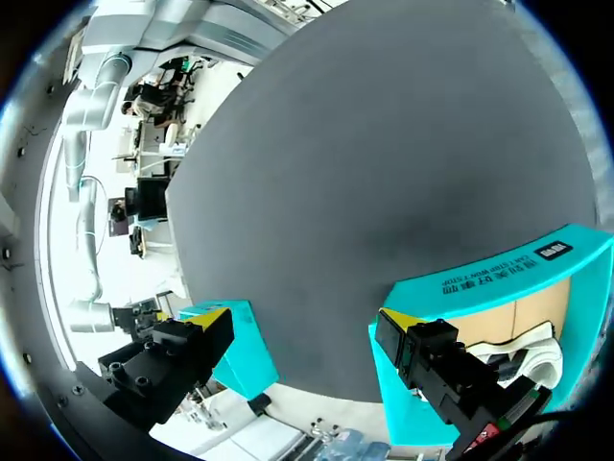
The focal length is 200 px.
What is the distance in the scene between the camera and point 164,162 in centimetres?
266.7

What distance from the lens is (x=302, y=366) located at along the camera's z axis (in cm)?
47.7

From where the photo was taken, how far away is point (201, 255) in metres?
0.728

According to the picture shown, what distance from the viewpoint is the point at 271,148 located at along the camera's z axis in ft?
1.435

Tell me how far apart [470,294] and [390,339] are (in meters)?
0.148

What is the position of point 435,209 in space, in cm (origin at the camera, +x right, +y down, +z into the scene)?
(19.6, -3.8, 25.9)

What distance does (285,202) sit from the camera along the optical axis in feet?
1.411

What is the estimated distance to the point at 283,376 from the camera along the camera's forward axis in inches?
21.23

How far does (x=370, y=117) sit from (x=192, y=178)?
0.716 meters

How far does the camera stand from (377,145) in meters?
0.298

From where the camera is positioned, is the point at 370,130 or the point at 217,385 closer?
the point at 370,130

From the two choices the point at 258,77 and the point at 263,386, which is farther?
the point at 263,386

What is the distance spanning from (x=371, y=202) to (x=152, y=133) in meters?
3.814

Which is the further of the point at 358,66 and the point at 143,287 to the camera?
the point at 143,287

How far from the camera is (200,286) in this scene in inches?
31.23

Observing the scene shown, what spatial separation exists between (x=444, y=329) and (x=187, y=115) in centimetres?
377.6

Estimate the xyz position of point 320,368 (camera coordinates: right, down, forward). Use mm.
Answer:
(41, 340, 439)
